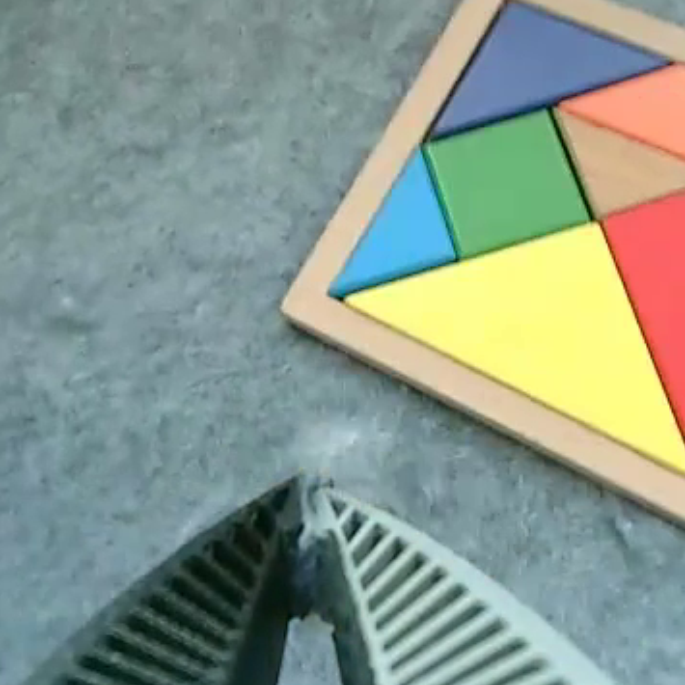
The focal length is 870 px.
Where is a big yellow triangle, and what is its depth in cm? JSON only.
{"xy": [537, 328], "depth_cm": 21.8}
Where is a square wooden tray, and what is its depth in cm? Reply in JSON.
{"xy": [500, 404], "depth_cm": 21.9}
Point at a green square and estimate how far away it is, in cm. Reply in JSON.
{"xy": [504, 182], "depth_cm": 23.0}
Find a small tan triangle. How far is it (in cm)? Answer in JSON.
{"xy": [631, 166], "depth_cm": 22.6}
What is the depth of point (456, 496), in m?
0.22
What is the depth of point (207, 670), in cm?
9.3
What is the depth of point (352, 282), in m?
0.23
